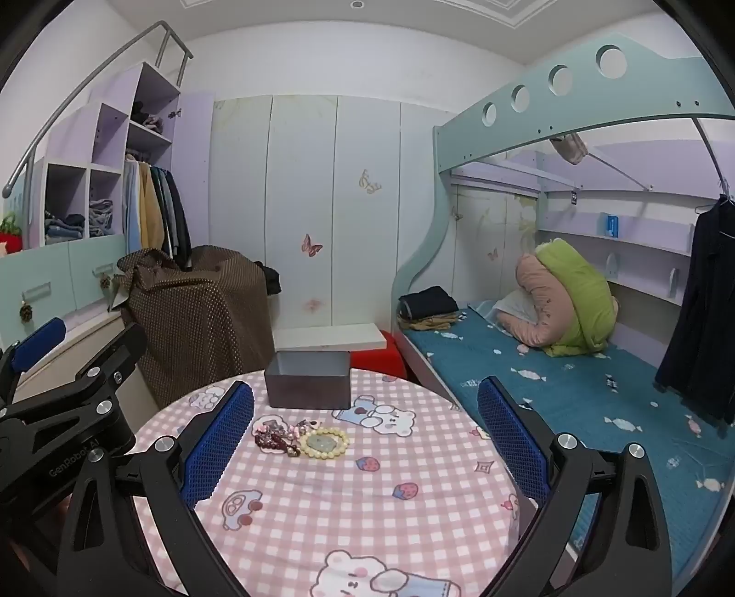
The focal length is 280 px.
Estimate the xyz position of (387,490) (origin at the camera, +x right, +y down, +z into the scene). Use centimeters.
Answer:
(3.3, 22.7, 29.4)

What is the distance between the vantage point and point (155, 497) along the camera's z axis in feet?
0.139

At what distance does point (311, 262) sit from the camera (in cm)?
169.0

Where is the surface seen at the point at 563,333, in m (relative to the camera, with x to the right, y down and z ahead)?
(1.034, 0.141, 1.175)

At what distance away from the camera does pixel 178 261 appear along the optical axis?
1.299 meters

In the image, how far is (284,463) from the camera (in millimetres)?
335

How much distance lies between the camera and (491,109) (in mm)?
1023

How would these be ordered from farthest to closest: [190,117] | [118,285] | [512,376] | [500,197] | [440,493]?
[500,197] > [190,117] > [512,376] > [118,285] > [440,493]

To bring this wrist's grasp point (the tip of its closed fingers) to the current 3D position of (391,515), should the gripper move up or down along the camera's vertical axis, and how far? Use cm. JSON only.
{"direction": "down", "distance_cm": 20.0}

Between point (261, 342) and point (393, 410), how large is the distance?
0.920m

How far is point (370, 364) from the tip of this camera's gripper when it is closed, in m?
1.426

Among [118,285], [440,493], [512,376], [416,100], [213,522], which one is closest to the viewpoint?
[213,522]

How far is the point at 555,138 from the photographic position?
680 mm

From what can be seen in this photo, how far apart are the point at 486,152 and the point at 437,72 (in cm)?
106.9

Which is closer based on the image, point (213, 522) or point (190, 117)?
point (213, 522)

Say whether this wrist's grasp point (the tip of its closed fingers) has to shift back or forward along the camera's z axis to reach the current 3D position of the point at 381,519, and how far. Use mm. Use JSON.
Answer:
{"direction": "forward", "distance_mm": 121}

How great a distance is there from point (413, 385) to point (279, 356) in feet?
0.877

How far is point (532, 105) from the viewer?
0.698 metres

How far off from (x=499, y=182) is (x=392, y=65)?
1118mm

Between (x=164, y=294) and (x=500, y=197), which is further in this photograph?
(x=500, y=197)

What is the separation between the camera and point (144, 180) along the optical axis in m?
0.945

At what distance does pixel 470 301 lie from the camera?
1.935 meters

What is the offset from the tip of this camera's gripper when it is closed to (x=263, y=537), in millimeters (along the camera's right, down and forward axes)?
(-106, 213, 87)

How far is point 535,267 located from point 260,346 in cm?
150.3

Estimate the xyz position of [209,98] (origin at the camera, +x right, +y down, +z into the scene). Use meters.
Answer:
(-0.934, -1.275, 1.214)

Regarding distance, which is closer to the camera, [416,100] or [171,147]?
[171,147]

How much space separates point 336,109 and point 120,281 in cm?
151.3
